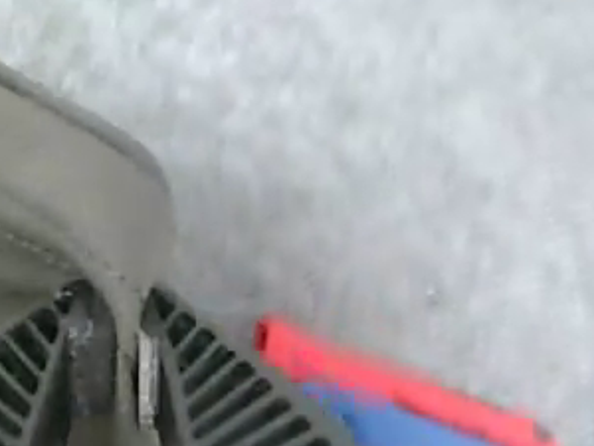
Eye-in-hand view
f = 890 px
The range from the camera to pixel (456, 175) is sixteen inches.
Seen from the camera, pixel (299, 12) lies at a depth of sixteen inches.
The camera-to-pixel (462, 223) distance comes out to sixteen inches.
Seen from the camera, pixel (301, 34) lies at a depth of fifteen inches.
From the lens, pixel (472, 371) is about fifteen inches away.
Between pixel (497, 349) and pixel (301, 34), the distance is six inches.
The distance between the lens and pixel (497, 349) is sixteen inches.
